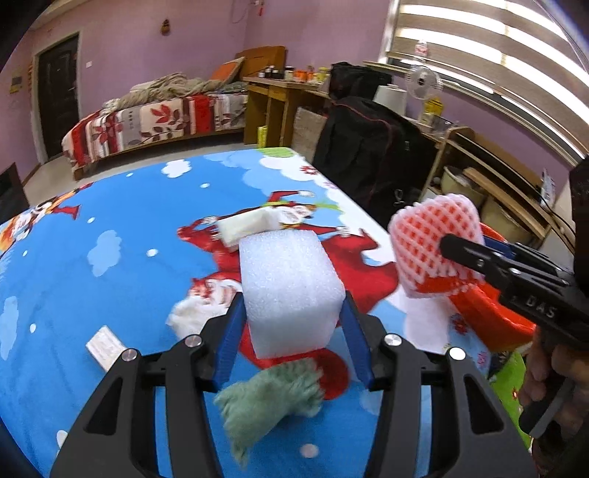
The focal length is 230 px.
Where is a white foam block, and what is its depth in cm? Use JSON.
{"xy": [293, 289], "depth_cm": 11.2}
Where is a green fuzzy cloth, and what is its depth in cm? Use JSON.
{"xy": [252, 407], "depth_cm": 10.7}
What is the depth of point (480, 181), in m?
0.515
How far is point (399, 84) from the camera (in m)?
0.941
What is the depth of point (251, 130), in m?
2.015
